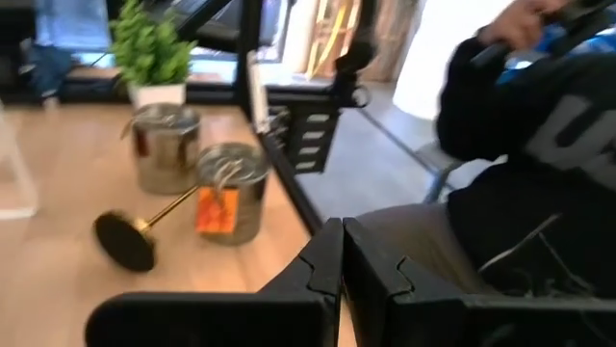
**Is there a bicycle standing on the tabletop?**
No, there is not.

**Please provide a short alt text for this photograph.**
A gripper's view of a wooden tabletop holding metal containers, with a person in dark clothing seated nearby.

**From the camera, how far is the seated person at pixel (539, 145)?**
602 millimetres

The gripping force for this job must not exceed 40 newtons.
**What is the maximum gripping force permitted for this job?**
The maximum permitted gripping force is 40 newtons.

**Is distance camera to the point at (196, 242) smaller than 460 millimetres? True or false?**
true

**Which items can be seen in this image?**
The image shows two metal canisters, a green plant, an object with a dark disc and a gold-coloured rod, a wooden tabletop, a black frame, a person and part of a black gripper.

